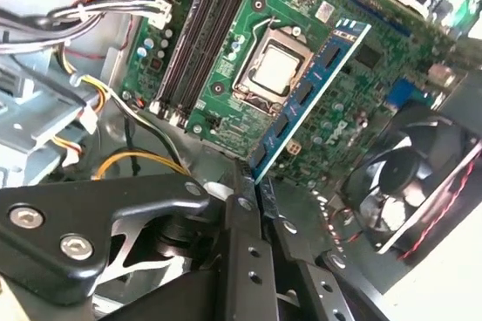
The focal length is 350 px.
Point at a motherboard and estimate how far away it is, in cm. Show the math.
Position in the image: (217, 73)
Opposite edges: (126, 94), (445, 94)
Size in pixels = 445 - 126 = 319 px
Real size ≈ 27.4 cm
Distance = focal length · real size / size in pixels = 350 · 27.4 / 319 = 30.1 cm
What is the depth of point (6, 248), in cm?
7.0
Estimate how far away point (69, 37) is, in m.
0.24
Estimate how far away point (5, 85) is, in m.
0.32
